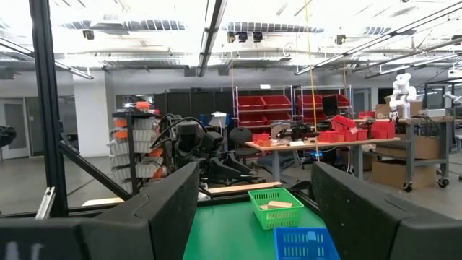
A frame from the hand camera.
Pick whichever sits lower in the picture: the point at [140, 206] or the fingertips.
the point at [140, 206]
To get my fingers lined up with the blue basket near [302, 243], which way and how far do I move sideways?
right 4.9 inches
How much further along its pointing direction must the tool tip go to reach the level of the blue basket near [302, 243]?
9.7 inches
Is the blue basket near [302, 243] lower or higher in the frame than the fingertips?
lower
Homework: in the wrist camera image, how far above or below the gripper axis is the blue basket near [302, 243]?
down 11.9 inches
